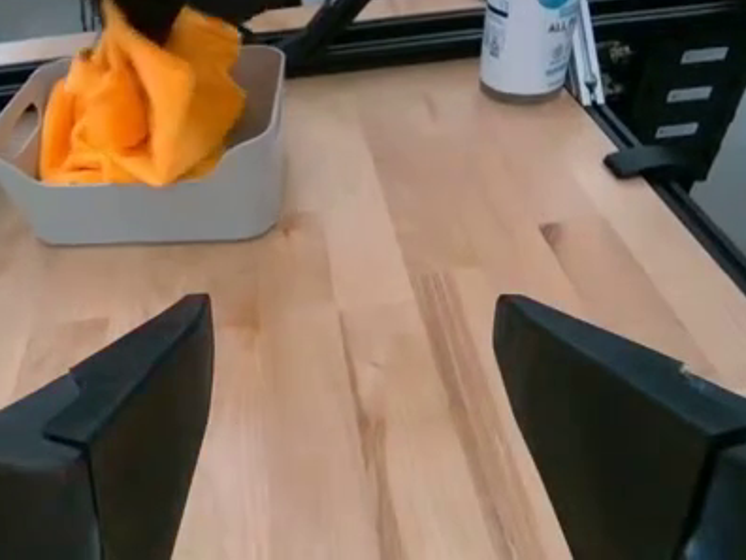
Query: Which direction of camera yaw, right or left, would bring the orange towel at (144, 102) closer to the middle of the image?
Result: left
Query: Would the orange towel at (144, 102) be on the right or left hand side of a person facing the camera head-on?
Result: right
